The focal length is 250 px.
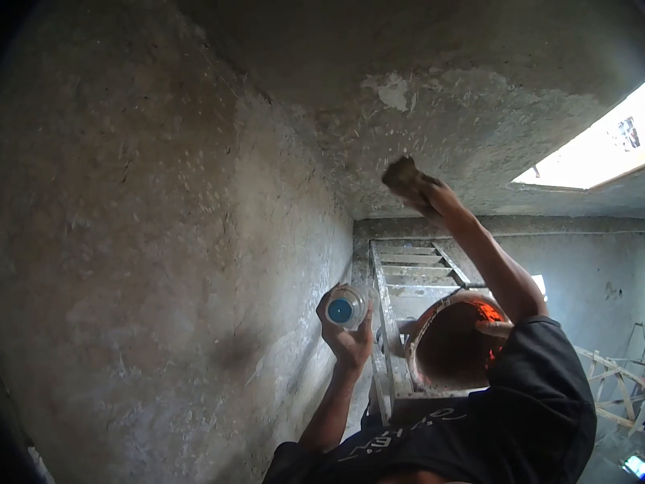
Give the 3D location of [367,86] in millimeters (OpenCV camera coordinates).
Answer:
(97, -355, 479)

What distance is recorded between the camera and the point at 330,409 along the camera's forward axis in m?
0.362

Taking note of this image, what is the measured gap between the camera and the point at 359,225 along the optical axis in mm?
2217

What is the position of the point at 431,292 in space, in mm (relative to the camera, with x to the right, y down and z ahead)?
(461, 215, 971)

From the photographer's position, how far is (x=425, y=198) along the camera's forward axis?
41.8 centimetres

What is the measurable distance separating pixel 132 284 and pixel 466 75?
677 millimetres

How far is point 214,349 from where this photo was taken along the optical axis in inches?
14.32

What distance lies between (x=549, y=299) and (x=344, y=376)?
8.625 ft

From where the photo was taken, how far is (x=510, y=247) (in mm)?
1881

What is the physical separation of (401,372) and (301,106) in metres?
0.662

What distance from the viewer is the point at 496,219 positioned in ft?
6.138

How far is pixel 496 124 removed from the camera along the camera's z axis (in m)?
0.532

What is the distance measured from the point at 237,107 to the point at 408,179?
0.348 meters

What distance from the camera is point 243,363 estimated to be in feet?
1.476

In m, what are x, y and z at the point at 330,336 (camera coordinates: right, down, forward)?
(0.012, 0.146, 0.365)

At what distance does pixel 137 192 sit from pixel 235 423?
1.495ft

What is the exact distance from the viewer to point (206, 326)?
35.1 cm
